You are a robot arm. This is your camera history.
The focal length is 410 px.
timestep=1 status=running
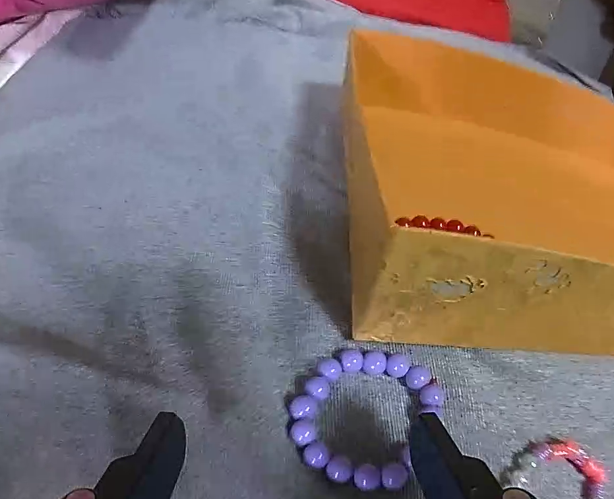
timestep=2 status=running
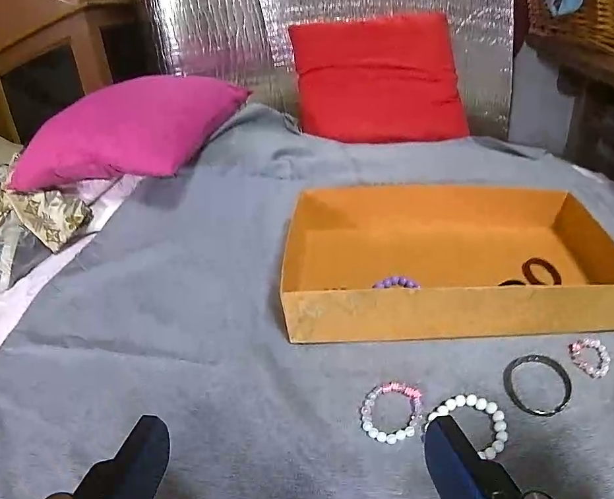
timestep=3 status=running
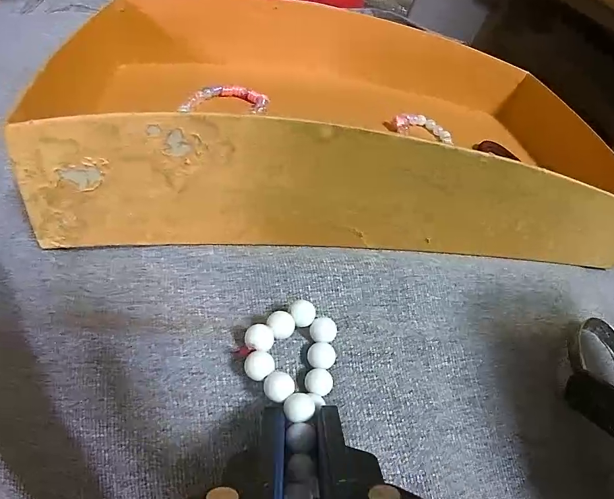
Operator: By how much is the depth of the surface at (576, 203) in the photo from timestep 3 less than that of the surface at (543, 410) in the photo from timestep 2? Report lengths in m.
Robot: 0.096 meters
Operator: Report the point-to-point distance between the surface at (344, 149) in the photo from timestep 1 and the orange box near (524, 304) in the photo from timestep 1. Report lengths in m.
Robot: around 0.142 meters
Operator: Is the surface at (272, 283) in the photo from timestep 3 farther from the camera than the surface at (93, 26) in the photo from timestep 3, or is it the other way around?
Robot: the surface at (93, 26) in the photo from timestep 3
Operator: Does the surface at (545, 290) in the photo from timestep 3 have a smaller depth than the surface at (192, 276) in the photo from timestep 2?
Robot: yep
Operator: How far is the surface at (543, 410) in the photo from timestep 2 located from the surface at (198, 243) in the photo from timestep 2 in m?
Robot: around 0.464 meters
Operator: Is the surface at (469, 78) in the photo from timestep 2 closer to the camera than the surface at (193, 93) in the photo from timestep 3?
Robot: nope
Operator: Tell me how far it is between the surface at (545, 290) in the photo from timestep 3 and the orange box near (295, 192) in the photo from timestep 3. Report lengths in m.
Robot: around 0.152 meters
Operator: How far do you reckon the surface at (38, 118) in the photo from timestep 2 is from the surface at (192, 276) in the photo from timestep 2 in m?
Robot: around 0.862 meters
